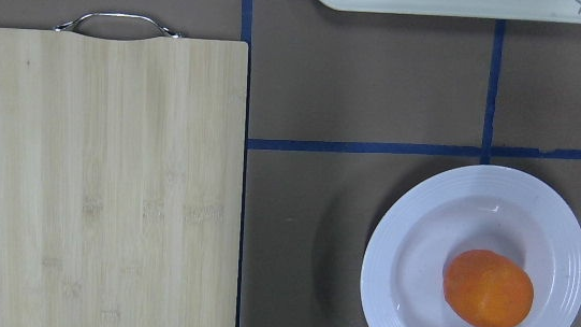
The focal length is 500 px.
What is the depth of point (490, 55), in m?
0.48
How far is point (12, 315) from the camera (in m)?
0.49
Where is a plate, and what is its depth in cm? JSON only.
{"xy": [500, 210], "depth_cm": 48.3}
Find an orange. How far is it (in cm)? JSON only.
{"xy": [489, 290], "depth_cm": 43.9}
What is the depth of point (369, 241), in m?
0.47
